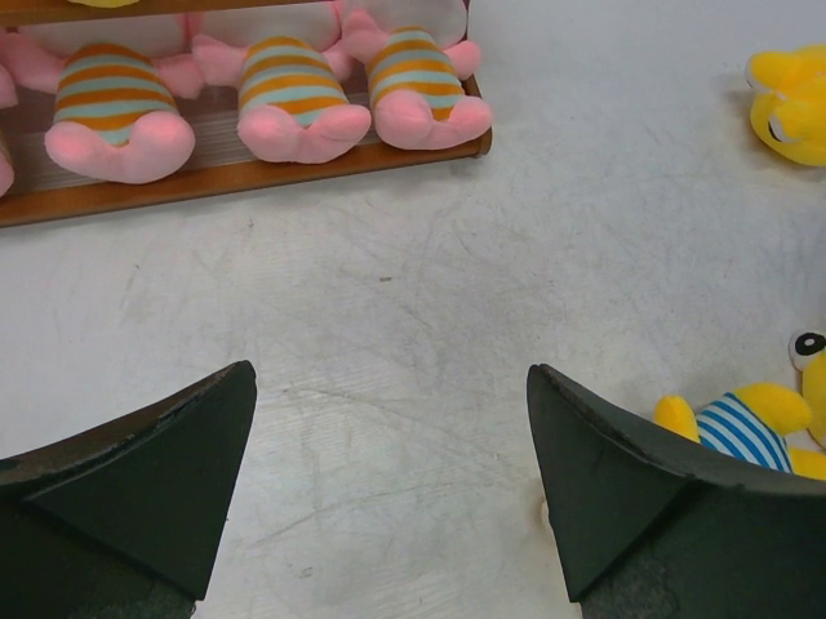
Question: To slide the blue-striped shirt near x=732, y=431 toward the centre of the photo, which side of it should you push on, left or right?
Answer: right

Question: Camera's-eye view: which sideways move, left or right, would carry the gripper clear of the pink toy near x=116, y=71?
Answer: right

